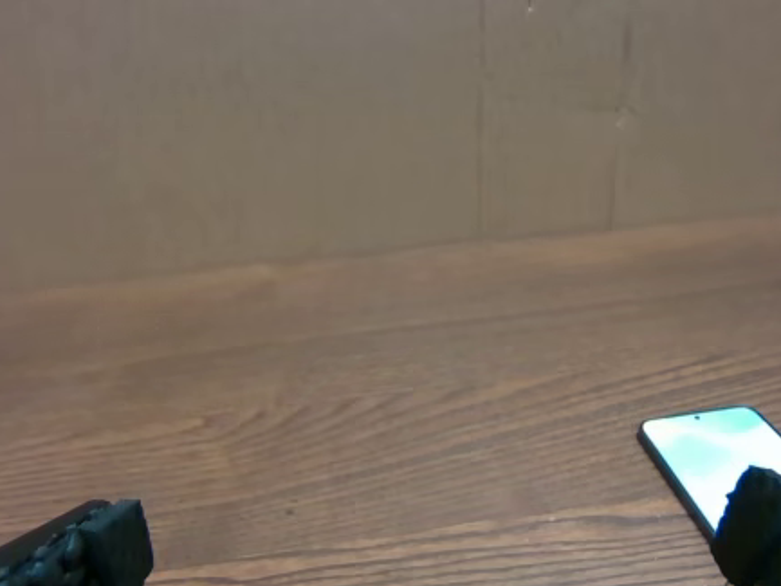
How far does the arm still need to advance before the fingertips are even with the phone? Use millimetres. 202 mm.
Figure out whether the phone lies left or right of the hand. Right.
